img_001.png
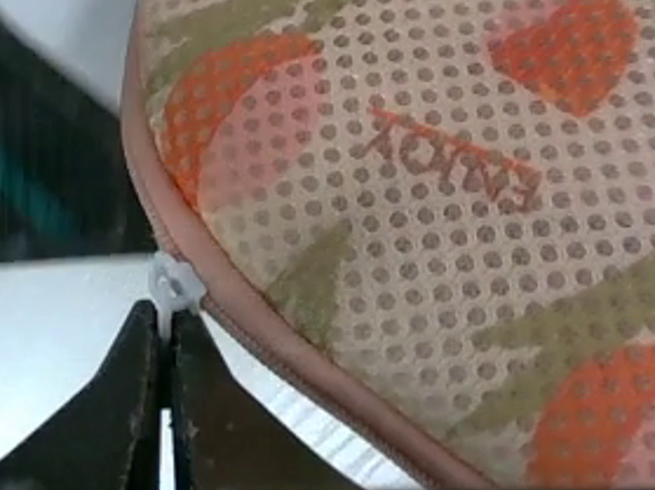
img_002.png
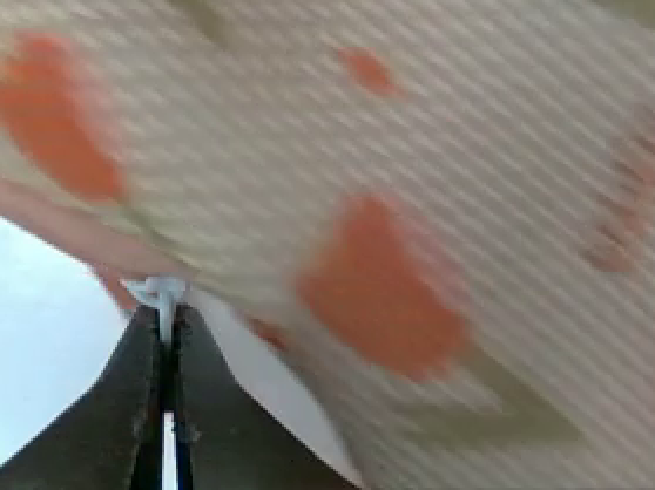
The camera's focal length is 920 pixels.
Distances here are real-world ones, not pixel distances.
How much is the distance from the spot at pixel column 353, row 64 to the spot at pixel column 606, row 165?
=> 4.5 centimetres
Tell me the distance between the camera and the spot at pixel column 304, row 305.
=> 14.6 centimetres
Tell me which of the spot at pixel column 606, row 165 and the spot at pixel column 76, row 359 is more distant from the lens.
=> The spot at pixel column 76, row 359
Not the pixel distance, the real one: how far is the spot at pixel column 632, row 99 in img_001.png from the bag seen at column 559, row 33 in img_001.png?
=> 1.3 centimetres
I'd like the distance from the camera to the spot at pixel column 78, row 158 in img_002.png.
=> 13.8 centimetres
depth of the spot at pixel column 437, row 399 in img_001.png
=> 11.8 centimetres
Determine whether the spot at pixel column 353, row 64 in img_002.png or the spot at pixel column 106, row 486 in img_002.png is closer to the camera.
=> The spot at pixel column 106, row 486 in img_002.png
